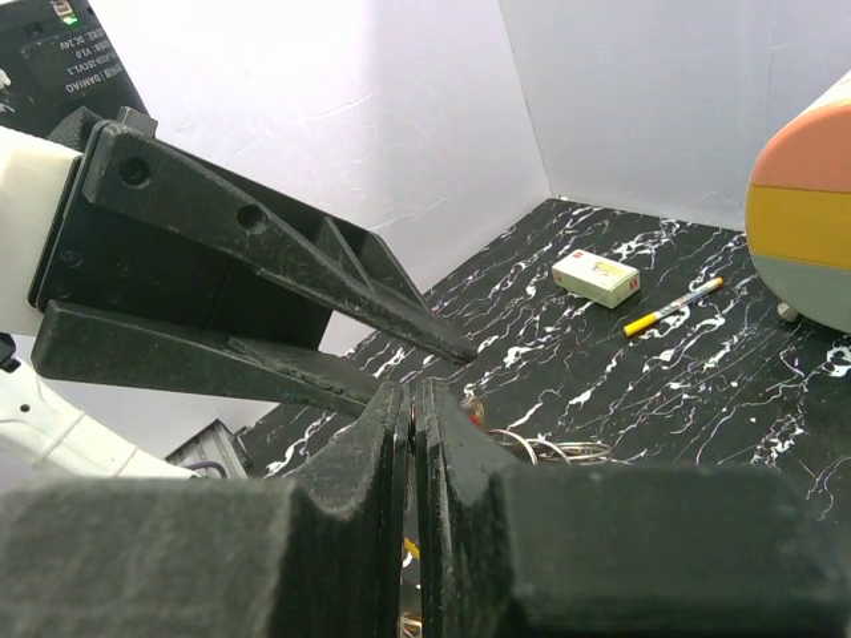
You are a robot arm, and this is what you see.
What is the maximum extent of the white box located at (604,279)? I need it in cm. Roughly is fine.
close to 11 centimeters
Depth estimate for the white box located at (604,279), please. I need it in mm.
Looks like 694 millimeters.
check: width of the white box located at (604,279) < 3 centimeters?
No
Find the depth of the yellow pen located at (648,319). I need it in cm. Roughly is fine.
The camera is 64 centimeters from the yellow pen located at (648,319).
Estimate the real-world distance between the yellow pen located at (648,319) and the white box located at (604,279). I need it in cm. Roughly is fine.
It's about 8 centimeters.
